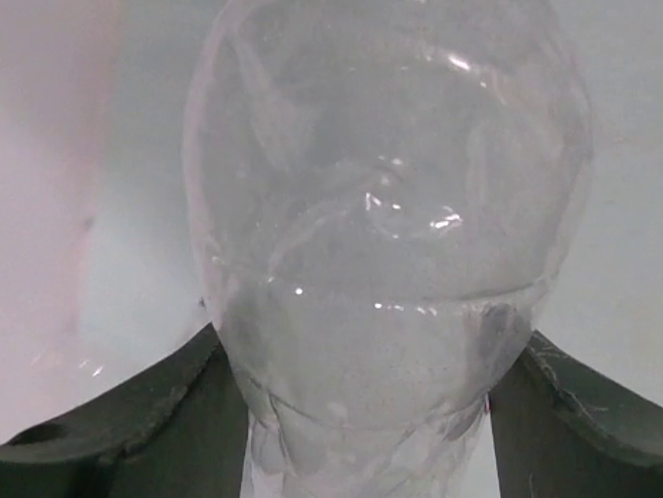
The difference in camera distance, the spot at 131,224 minus the spot at 568,32, is 0.314 metres.
The spot at 86,207 has a depth from the camera of 0.674 metres.
The spot at 529,388 appears at a camera distance of 0.102 metres.
The depth of the spot at 531,23 is 0.316 metres.
